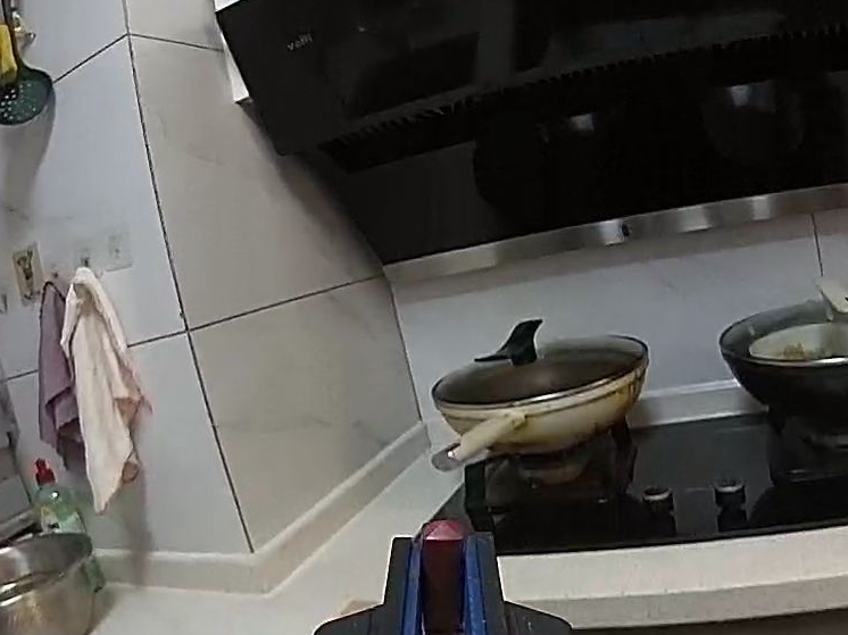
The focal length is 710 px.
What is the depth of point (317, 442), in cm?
106.1
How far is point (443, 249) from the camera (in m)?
1.22
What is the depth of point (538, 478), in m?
1.02
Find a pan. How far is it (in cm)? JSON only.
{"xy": [520, 399], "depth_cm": 92.0}
